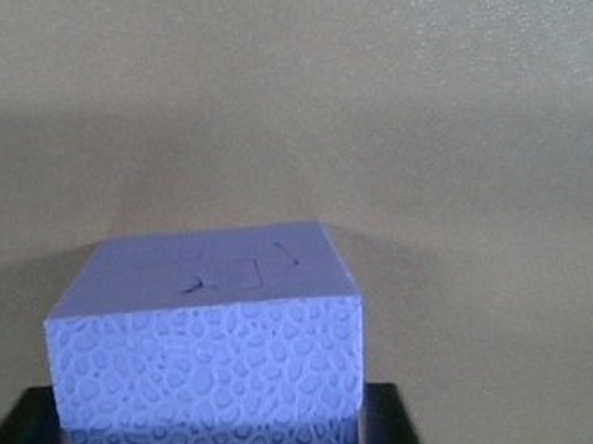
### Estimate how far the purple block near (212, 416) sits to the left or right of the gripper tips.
Lining my fingers up with the purple block near (212, 416) takes a sideways move of 2 mm right.

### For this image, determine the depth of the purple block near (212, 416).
The scene depth at the purple block near (212, 416) is 133 mm.

